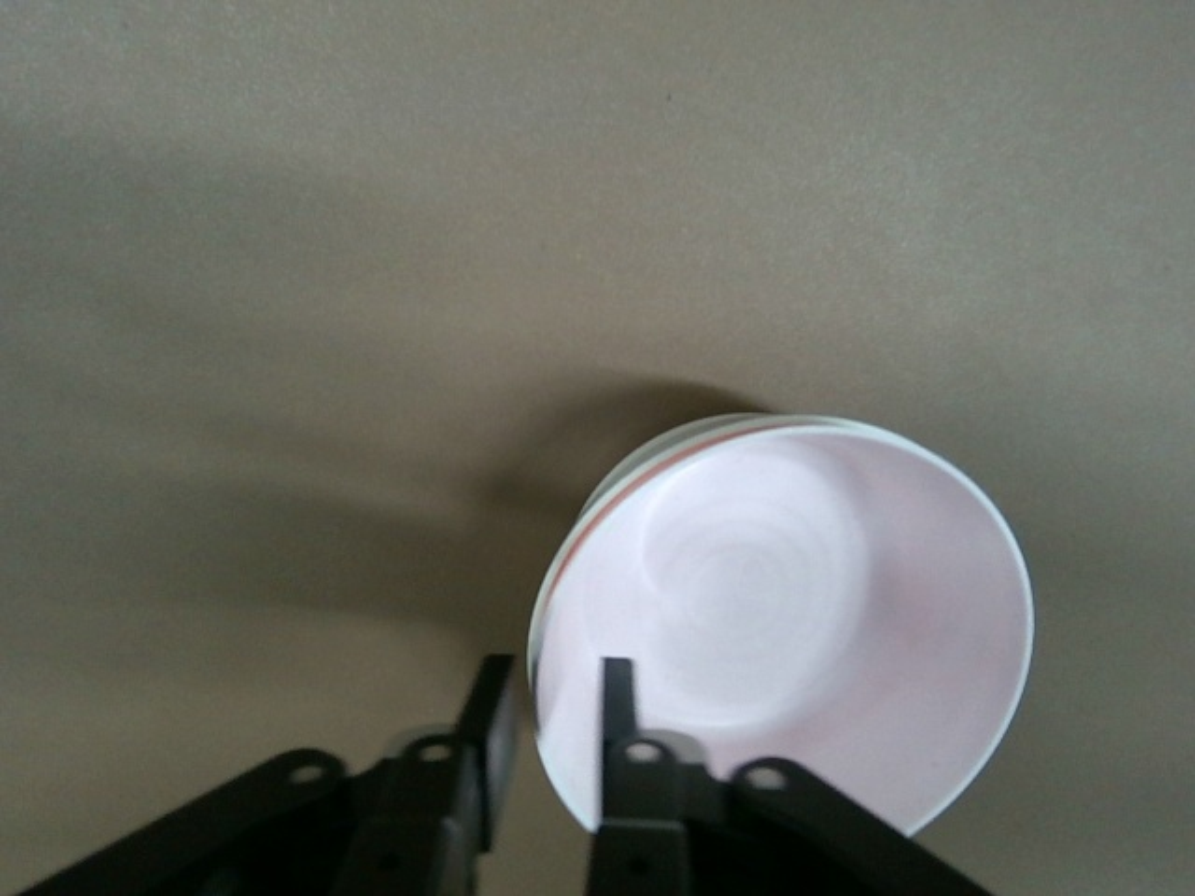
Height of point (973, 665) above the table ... 4 cm.
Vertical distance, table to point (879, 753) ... 3 cm.
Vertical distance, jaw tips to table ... 5 cm.
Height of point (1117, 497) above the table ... 0 cm.
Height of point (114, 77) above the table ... 0 cm.
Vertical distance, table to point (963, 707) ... 4 cm.
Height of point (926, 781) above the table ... 4 cm.
